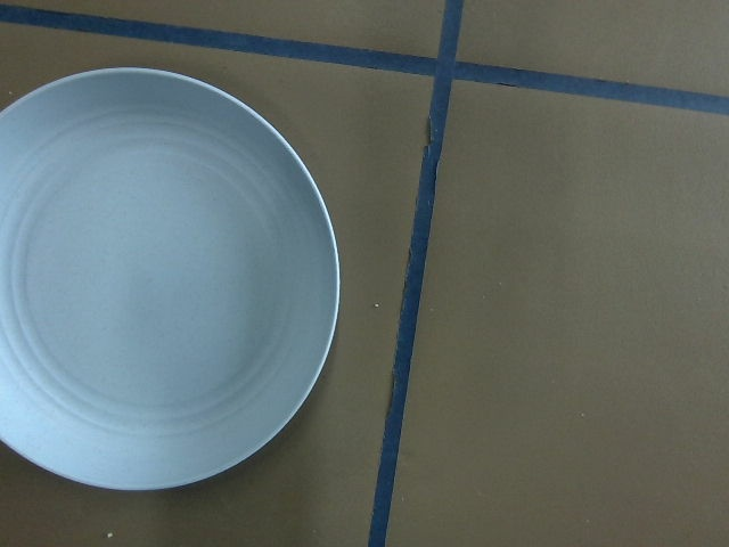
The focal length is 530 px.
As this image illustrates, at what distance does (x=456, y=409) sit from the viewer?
31.1cm

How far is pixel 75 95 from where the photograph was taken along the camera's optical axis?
0.28 metres

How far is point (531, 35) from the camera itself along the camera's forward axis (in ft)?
0.99

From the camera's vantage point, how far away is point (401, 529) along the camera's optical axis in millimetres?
315

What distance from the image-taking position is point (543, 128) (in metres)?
0.30

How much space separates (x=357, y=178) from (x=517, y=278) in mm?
110

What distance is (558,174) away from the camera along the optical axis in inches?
11.96

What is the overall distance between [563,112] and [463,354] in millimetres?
151

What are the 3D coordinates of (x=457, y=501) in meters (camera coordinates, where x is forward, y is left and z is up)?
(0.313, -0.054, -0.137)

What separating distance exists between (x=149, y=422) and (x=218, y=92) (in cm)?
19.0

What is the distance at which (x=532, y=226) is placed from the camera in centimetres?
30.6

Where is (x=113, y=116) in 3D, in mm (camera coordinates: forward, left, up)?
(291, 140, 86)

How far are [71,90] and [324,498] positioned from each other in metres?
0.27

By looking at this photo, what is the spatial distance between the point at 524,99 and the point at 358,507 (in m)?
0.26

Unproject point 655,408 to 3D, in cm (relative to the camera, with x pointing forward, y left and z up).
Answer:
(31.0, -17.0, -8.1)

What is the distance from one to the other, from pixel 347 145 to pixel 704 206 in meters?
0.21

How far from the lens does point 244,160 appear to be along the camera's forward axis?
29.5 cm

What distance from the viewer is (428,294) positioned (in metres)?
0.31
